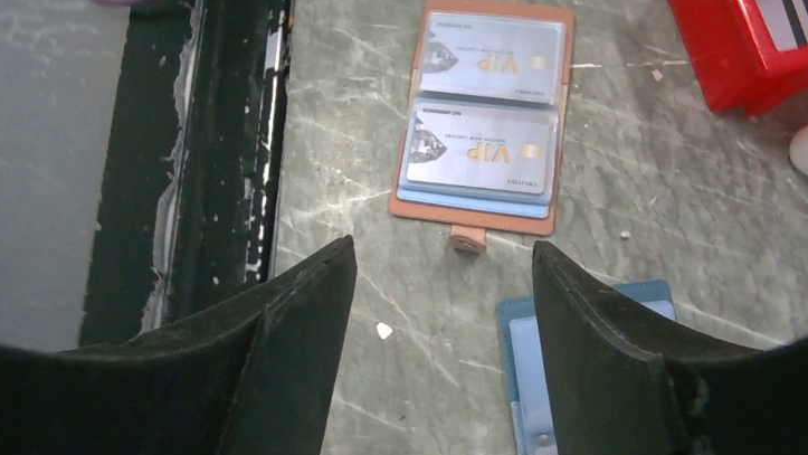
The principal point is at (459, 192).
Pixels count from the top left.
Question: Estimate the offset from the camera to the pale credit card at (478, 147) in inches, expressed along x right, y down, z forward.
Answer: (0.5, -1.1, 12.2)

